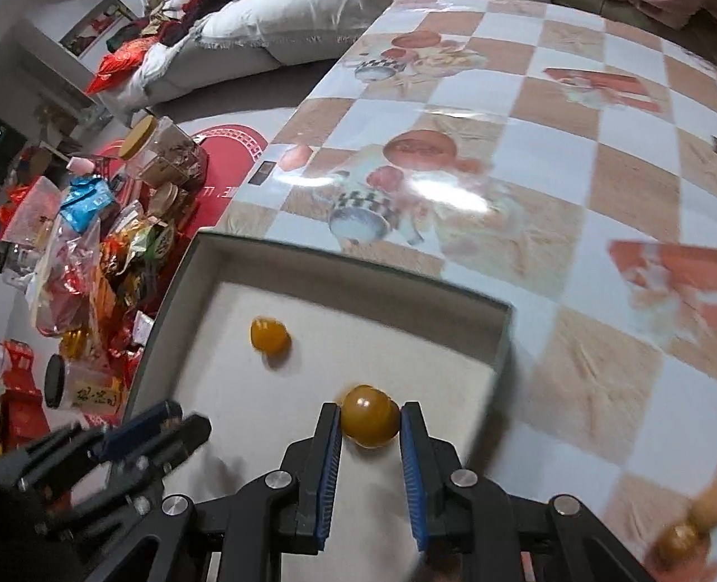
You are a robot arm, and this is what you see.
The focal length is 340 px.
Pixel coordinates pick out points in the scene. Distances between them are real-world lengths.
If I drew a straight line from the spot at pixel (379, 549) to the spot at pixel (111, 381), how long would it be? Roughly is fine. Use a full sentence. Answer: As the crow flies, the spot at pixel (379, 549) to the spot at pixel (111, 381) is 602 mm.
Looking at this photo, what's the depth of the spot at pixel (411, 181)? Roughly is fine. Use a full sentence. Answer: The distance from the camera to the spot at pixel (411, 181) is 214 mm.
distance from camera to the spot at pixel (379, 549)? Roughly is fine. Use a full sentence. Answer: The depth of the spot at pixel (379, 549) is 136 mm.
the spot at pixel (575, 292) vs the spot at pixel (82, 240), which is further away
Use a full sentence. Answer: Between the spot at pixel (575, 292) and the spot at pixel (82, 240), the one lying at greater depth is the spot at pixel (82, 240).
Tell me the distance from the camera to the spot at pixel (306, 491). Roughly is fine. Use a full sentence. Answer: Measured from the camera, the spot at pixel (306, 491) is 70 mm away.
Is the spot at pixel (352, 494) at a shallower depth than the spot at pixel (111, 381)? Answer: Yep.
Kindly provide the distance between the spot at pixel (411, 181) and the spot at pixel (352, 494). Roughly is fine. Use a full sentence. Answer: The segment joining the spot at pixel (411, 181) and the spot at pixel (352, 494) has a length of 189 mm.
